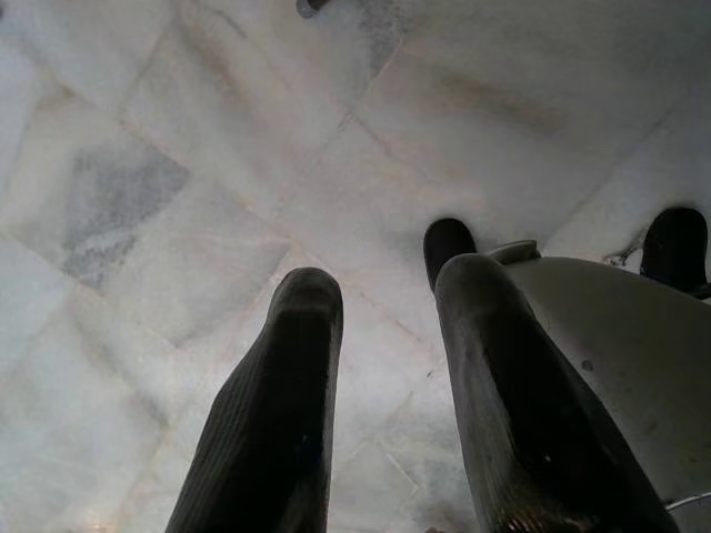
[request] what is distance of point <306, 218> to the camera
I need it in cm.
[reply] 63.5
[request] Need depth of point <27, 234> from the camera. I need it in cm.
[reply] 69.1
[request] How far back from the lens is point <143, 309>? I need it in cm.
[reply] 68.5
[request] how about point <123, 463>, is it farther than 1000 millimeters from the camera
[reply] No
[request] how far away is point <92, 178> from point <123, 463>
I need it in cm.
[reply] 45.6
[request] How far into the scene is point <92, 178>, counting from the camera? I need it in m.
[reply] 0.665
